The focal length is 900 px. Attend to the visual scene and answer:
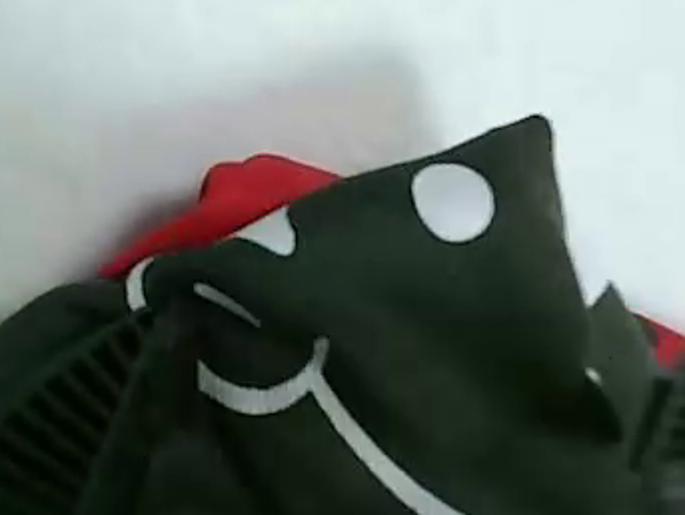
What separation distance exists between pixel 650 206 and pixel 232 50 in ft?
0.269

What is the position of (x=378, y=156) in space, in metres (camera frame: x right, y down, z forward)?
(0.006, -0.016, 0.146)

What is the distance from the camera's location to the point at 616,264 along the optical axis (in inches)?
6.69

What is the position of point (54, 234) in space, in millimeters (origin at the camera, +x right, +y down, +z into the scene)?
(-42, -3, 129)

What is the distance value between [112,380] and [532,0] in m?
0.096

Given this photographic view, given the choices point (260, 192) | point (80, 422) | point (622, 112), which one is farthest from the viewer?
point (622, 112)

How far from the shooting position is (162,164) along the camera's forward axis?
0.133 metres

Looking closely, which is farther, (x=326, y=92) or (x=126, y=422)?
(x=326, y=92)

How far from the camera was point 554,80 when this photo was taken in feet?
0.523

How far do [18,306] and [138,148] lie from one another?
0.029 metres

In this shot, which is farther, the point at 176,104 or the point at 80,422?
the point at 176,104

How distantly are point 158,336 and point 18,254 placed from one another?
0.092 feet

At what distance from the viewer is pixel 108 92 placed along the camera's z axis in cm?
12.8

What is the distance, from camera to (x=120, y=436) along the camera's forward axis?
4.09 inches

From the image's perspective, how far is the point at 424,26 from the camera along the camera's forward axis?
0.147 meters

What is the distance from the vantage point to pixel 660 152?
17.0cm

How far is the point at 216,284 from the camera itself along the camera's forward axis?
0.116m

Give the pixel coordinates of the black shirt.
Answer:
[444, 258]
